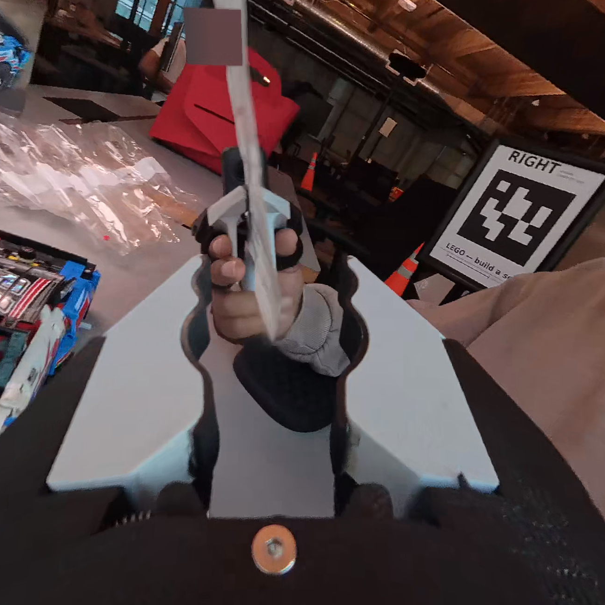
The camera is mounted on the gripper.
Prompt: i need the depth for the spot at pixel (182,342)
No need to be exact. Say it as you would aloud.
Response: Four inches

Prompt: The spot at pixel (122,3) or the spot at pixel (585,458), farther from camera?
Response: The spot at pixel (122,3)

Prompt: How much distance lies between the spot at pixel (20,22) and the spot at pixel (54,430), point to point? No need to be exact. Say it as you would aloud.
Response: Twenty-six inches

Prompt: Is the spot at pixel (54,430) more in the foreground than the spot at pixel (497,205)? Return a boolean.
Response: True

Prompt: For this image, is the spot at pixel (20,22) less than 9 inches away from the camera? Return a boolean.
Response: False

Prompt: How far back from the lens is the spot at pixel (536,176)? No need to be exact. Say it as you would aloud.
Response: Thirty inches

